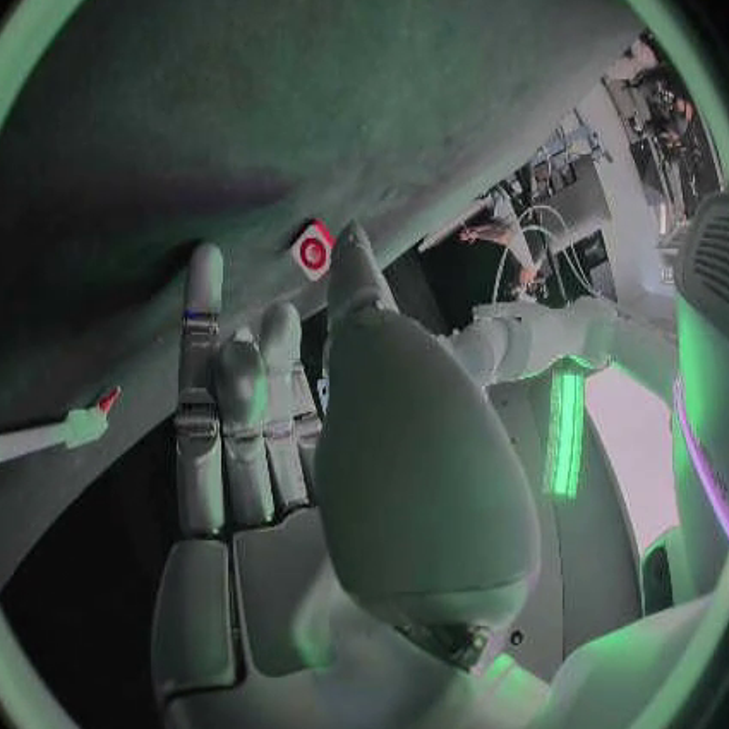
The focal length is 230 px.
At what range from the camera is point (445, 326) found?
262.0 cm

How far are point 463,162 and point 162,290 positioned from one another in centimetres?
28.1

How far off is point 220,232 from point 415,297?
2.21 m

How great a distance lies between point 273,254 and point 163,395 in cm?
17.2

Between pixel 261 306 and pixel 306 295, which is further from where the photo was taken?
pixel 306 295

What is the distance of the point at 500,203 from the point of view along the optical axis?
42.89 inches

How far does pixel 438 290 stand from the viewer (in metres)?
2.58

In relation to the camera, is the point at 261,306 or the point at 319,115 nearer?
the point at 319,115

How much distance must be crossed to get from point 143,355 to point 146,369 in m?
0.02

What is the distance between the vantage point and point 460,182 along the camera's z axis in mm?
282

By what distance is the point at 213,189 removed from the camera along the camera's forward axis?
5.8 cm

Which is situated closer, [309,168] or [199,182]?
[199,182]

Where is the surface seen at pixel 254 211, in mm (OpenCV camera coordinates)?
(-47, -54, 86)

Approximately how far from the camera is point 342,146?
0.281 feet

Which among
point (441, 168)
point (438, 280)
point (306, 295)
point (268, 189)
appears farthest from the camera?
point (438, 280)

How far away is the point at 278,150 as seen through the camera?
6.5 cm

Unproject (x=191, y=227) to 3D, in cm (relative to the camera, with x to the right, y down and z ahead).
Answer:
(-6.2, -4.0, 6.4)

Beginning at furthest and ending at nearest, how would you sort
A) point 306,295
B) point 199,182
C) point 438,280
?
point 438,280 → point 306,295 → point 199,182

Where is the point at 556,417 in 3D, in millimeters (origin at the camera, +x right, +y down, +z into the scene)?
(692, 149, 661)

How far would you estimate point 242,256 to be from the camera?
10.9 cm

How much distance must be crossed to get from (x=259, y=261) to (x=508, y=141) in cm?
31.1

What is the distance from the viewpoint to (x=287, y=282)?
0.668ft

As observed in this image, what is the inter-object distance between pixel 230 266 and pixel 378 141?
0.310 feet
